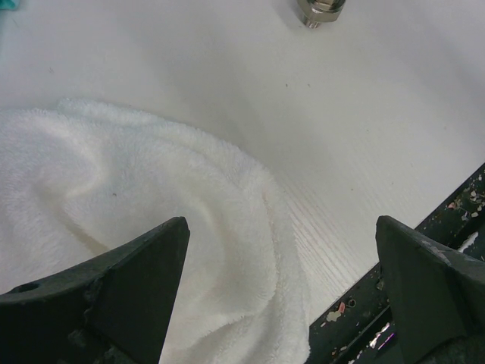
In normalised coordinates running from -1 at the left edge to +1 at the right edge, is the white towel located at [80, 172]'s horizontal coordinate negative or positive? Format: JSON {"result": "negative"}
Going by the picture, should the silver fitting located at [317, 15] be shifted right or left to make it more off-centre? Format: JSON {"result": "right"}
